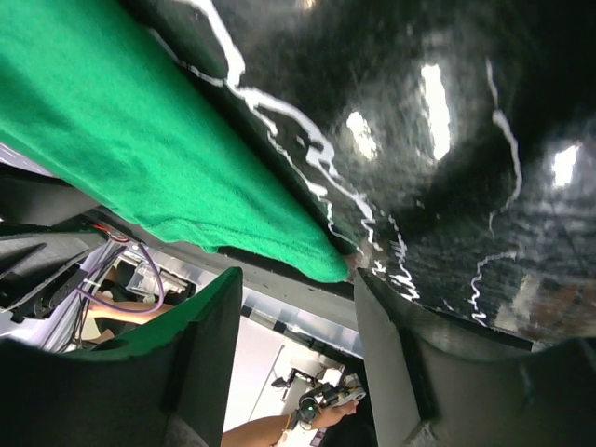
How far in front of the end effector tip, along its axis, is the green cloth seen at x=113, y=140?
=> 0.033 m
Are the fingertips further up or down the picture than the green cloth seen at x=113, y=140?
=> down
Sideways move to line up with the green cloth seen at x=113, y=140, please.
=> 0.070 m to the left
